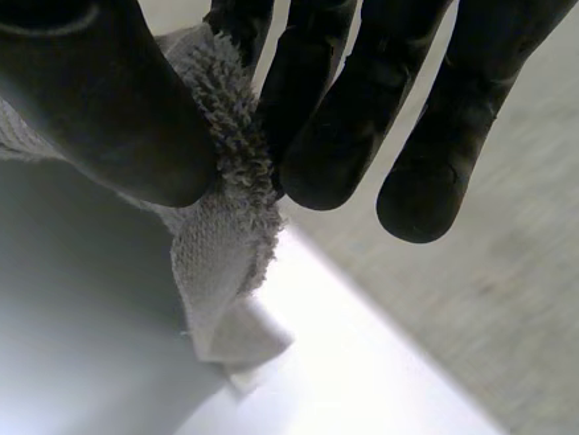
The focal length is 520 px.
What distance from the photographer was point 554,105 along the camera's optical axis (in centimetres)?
52.8

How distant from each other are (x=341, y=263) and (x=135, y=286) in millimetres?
308

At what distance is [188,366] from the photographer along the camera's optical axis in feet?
1.21

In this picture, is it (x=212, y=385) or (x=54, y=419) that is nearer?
(x=54, y=419)

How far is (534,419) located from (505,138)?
0.31m

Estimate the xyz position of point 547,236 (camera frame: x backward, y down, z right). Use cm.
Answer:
(-55.0, 2.0, 26.3)

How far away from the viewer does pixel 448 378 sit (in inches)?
24.14

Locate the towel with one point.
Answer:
[224, 246]

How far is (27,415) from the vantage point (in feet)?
0.88

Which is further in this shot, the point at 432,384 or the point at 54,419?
the point at 432,384

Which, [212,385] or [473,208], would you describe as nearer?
[212,385]

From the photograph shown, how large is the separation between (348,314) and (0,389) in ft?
1.26

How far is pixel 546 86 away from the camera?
1.734 feet

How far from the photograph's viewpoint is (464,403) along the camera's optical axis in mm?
593

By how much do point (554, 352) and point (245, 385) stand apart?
0.36 m

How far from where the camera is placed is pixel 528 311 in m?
0.57

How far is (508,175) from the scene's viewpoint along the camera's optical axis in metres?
0.56

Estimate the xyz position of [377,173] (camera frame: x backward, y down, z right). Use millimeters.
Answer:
(-609, -49, 100)
